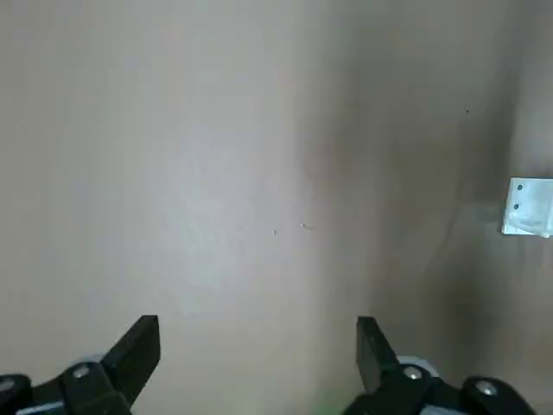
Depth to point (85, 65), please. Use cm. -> The camera is 52.9 cm from point (85, 65).
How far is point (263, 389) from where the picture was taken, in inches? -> It's about 26.2 in away.
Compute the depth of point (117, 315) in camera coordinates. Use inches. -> Point (117, 315) sits about 24.7 in away.
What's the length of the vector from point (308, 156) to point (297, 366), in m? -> About 0.405 m.
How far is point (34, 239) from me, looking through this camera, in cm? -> About 59.2 cm.
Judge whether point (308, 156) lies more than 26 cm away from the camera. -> yes
